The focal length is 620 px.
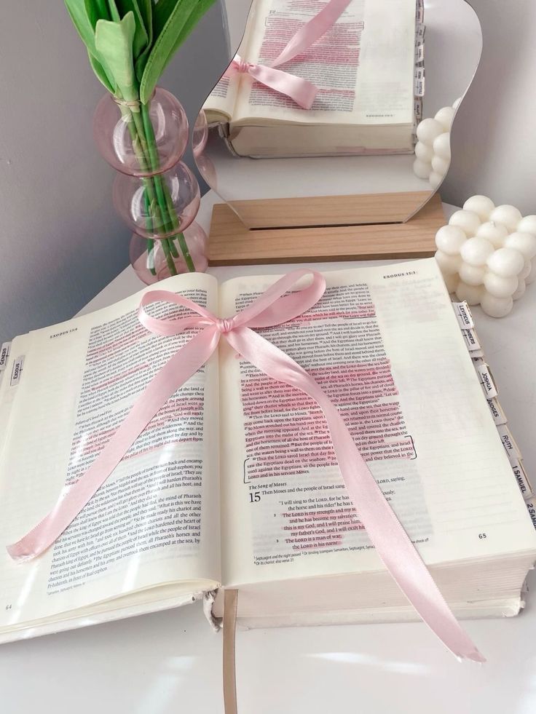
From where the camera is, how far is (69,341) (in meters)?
0.62

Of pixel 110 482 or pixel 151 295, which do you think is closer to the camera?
pixel 110 482

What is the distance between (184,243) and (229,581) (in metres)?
0.39

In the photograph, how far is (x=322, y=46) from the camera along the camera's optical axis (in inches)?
27.1

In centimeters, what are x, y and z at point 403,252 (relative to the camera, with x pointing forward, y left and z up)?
(73, -16, 12)

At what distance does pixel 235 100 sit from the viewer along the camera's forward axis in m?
0.70

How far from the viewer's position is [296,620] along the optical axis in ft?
1.53

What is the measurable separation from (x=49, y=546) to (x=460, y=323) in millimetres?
406

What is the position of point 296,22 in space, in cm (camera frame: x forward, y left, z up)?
(67, -3, 36)

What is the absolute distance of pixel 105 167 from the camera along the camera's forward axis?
75 cm

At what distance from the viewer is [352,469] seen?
47 cm

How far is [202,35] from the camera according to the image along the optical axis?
85 centimetres

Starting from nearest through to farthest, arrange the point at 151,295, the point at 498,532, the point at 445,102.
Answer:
1. the point at 498,532
2. the point at 151,295
3. the point at 445,102

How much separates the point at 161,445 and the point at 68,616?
138mm

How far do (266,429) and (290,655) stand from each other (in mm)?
170

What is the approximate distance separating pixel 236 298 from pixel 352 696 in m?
0.36

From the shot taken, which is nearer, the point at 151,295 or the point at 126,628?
the point at 126,628

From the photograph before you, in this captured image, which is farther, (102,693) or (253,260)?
(253,260)

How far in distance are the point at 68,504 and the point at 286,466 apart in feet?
0.56

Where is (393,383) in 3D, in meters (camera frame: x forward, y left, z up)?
(0.54, -0.11, -0.02)

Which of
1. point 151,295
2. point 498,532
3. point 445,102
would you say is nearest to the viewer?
point 498,532

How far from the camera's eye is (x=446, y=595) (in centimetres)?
45

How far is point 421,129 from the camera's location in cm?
71
